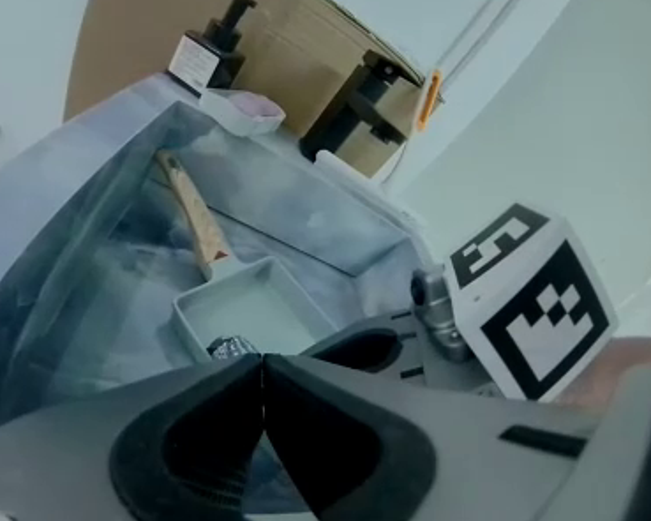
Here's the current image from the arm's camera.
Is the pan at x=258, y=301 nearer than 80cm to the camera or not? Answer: Yes.
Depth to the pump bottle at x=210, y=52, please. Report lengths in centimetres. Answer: Around 23.7cm.
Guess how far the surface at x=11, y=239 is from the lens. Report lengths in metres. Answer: Maybe 0.070m.
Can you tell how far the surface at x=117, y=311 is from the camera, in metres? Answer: 0.196m.
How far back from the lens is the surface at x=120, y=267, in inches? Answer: The camera is 8.7in from the surface at x=120, y=267.
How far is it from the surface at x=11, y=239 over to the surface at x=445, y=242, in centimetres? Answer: Around 82.4cm.
